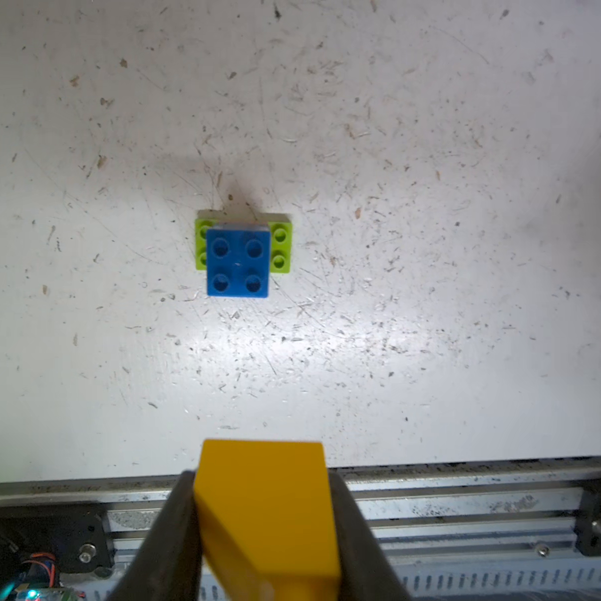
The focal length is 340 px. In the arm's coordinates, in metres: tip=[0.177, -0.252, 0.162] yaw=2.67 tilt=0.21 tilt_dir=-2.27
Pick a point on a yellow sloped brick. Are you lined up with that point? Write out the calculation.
Yellow sloped brick: pixel (268, 530)
Going straight down, the gripper lands at: (251, 317)
Offset right in the picture ≈ 0.000 m
Offset up in the picture ≈ 0.015 m, after correcting for the viewing angle (in raw pixels, the point is below the landing spot)
Picture right, in the arm's axes = (cos(yaw), sin(yaw)) = (cos(2.67), sin(2.67)) = (-0.891, 0.454)
Picture up, in the arm's axes = (-sin(yaw), cos(yaw)) = (-0.454, -0.891)
Move = offset right · picture right + offset up · picture up = 0.000 · (-0.891, 0.454) + 0.015 · (-0.454, -0.891) = (-0.007, -0.013) m
New position = tip + move = (0.177, -0.252) + (-0.007, -0.013) = (0.170, -0.265) m
Distance to move = √((-0.007)² + (-0.013)²) = 0.015 m
Lined up (within 0.02 m)? 0.015 < 0.02, so yes
